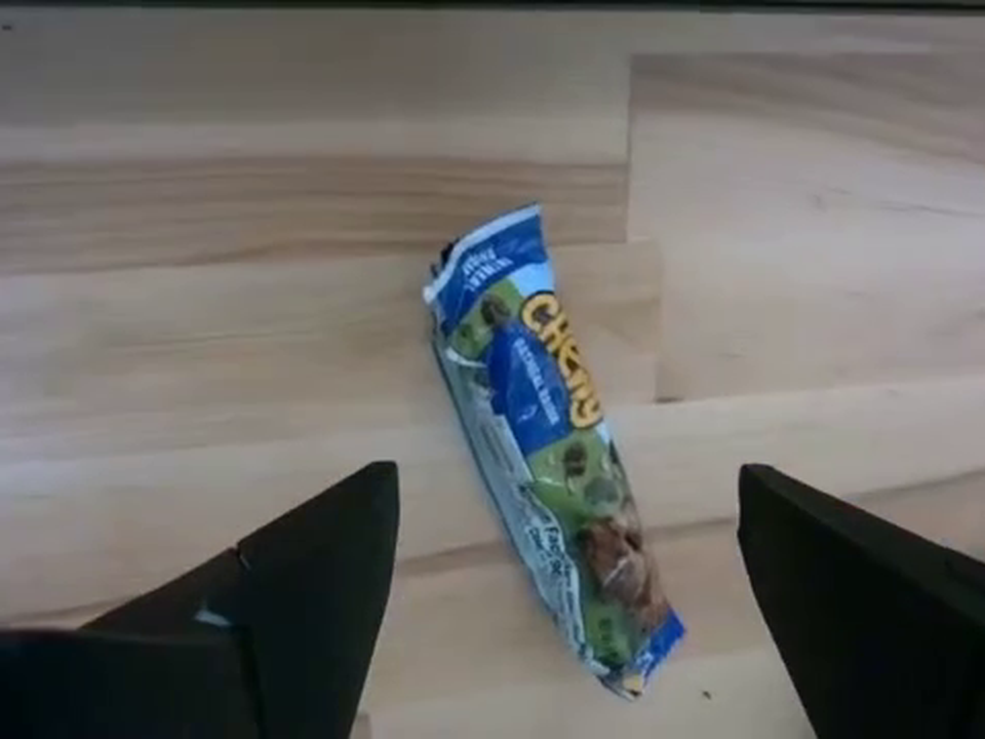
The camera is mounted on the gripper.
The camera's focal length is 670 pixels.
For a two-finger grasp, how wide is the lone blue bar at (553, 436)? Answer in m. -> 0.035 metres
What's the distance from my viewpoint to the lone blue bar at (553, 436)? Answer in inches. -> That's 6.0 inches.
